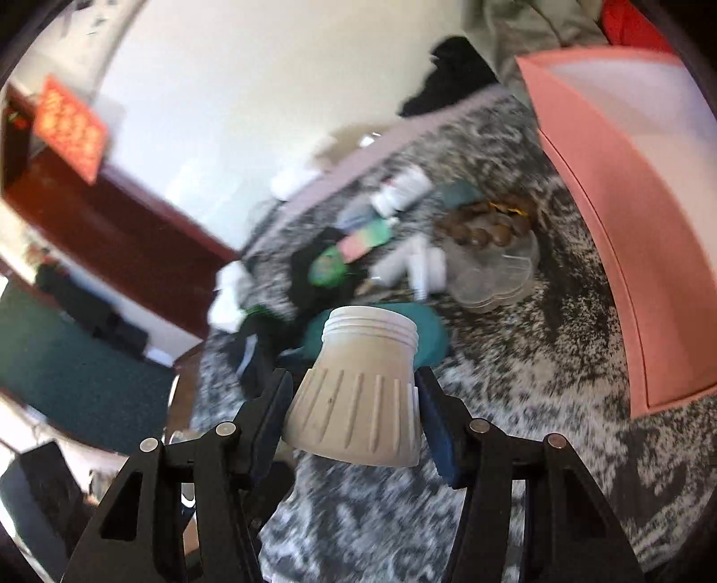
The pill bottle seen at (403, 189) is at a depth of 0.421 m.
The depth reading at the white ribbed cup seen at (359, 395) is 0.088 m.
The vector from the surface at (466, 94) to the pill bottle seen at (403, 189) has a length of 0.295 m.
